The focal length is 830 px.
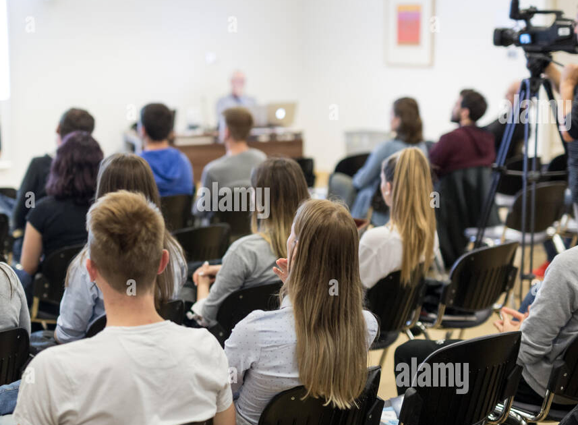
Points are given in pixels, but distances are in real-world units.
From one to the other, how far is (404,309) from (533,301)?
70 centimetres

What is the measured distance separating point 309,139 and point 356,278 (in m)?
9.02

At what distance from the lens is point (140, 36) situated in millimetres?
9434

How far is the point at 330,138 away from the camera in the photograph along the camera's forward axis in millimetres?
10765

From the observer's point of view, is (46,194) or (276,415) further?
(46,194)

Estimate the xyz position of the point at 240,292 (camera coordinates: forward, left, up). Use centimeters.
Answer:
(288, 17, -28)

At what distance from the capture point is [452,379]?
234 cm

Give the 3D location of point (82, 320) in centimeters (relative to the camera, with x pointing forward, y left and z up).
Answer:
(281, 71, -37)

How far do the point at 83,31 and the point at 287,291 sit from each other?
756cm

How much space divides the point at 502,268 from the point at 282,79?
748cm

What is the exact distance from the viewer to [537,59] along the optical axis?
14.2ft

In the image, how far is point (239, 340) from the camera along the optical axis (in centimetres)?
204

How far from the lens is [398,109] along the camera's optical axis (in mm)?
5282

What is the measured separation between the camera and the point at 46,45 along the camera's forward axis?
871 centimetres

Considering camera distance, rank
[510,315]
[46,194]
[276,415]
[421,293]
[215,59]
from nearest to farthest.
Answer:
[276,415], [510,315], [421,293], [46,194], [215,59]

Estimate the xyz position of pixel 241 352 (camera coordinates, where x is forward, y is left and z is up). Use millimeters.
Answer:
(2044, 119, -347)

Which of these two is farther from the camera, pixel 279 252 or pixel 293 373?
pixel 279 252

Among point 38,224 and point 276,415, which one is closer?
point 276,415

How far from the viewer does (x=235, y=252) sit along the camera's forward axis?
3.01m

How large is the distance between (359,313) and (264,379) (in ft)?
0.96

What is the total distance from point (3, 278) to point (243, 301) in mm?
867

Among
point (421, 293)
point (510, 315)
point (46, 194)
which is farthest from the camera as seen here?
point (46, 194)

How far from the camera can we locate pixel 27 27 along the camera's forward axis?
8.53 m
